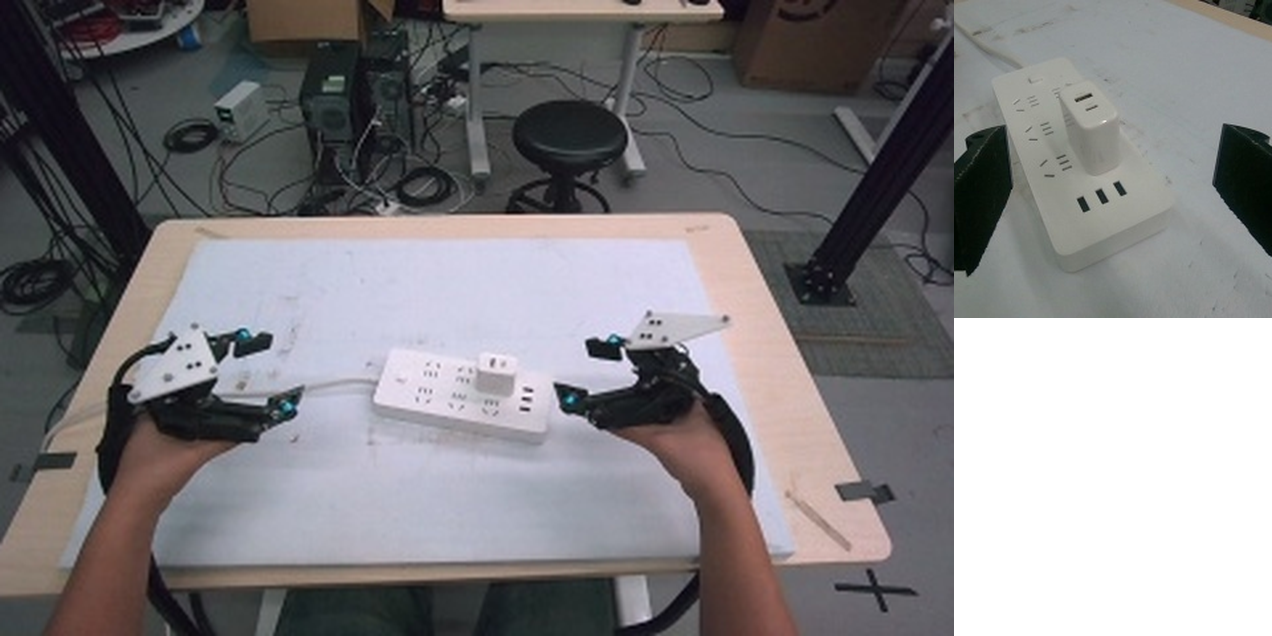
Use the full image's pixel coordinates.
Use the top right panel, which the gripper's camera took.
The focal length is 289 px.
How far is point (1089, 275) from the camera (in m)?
0.194
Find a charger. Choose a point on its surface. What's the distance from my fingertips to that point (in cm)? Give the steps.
Where the fingertips would meet: at (1112, 175), depth ≈ 11.2 cm
Charger: at (1092, 129), depth ≈ 18.0 cm
Ahead = object depth - fingertip depth = 18.0 - 11.2 = 6.8 cm
Right of the fingertips ≈ -0.7 cm
Down from the fingertips ≈ -2.5 cm
Straight-line distance = √(ahead² + right² + down²) = √(6.8² + (-0.7)² + (-2.5)²) = 7.3 cm
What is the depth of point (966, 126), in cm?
30.1
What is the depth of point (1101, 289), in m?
0.188
